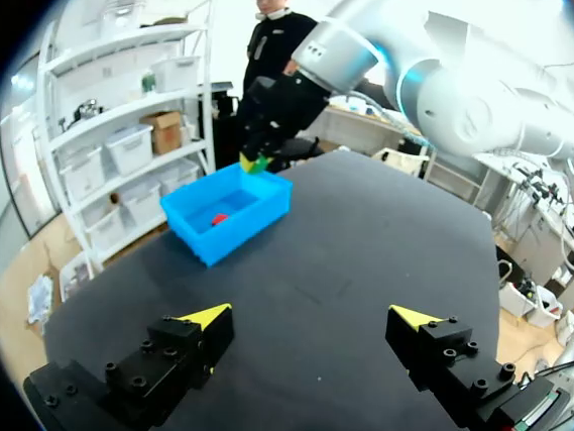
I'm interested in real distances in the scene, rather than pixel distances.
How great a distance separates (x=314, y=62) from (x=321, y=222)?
322 mm

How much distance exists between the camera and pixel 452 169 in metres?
2.019

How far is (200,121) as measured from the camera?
5.308ft

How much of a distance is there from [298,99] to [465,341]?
291 millimetres

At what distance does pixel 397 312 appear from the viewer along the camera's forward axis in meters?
0.085

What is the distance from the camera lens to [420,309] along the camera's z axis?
27.5 cm

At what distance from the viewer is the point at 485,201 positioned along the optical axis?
197.9 centimetres

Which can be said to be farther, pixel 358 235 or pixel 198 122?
pixel 198 122

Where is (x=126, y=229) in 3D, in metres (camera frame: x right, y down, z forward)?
(-1.130, 0.073, 1.178)

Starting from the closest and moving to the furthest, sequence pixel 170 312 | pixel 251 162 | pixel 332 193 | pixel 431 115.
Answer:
pixel 431 115 → pixel 170 312 → pixel 251 162 → pixel 332 193

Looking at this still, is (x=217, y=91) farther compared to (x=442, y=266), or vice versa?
(x=217, y=91)

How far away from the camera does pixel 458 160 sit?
6.907 ft

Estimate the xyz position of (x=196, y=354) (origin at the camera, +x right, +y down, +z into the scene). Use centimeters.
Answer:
(-3.7, 5.3, 6.4)

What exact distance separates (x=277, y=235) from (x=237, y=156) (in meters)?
1.619

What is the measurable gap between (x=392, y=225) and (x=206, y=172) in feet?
5.000

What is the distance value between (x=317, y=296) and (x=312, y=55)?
0.332 metres

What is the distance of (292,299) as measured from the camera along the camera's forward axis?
29.7 cm

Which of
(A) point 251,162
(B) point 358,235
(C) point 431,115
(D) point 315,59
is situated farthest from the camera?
(B) point 358,235

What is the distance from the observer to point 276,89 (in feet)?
0.846

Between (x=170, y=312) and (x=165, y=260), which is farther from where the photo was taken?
(x=165, y=260)

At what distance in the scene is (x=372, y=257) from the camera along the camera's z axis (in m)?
0.373

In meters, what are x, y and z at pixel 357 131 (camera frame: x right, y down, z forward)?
(1.042, -1.295, 2.943)

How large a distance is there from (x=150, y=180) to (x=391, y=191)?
4.940 feet
